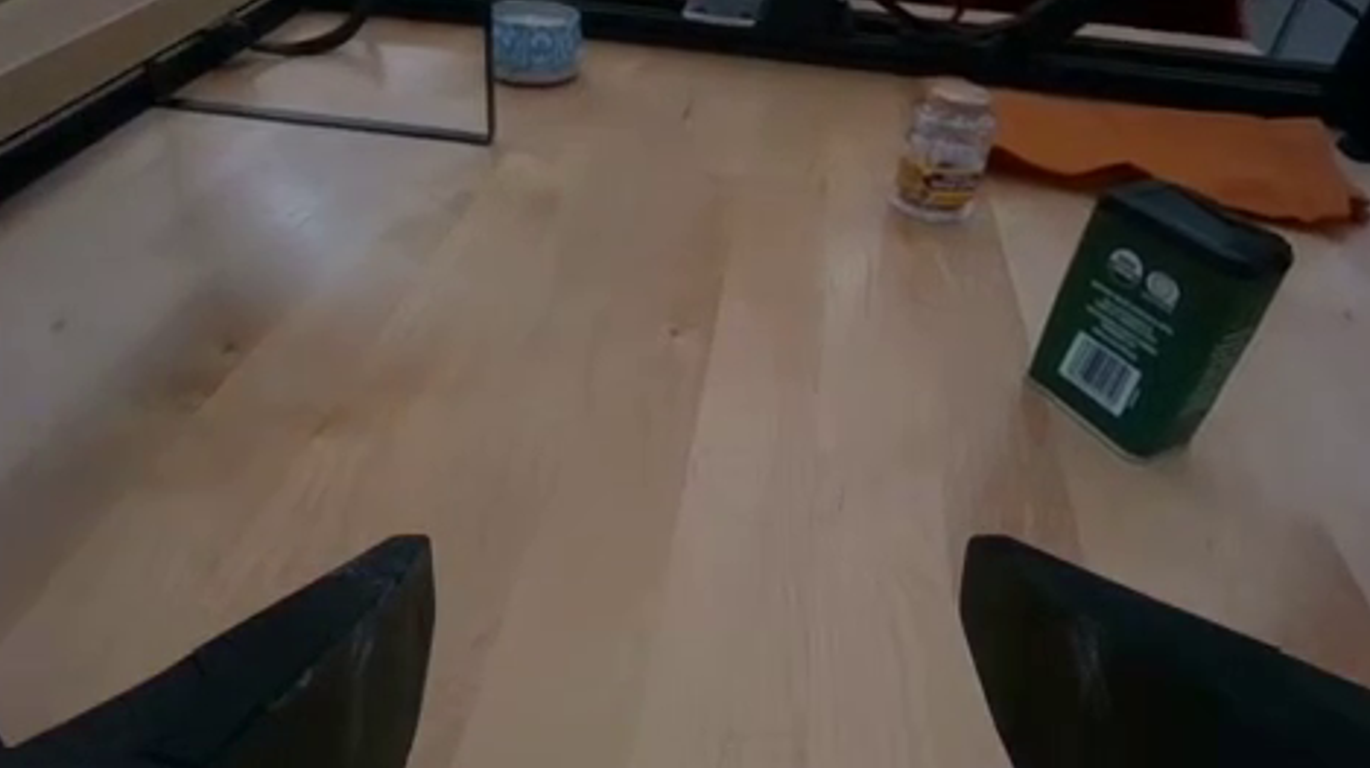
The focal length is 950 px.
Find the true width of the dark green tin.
approx. 6.3 centimetres

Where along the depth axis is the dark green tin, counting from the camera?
approx. 31.0 centimetres

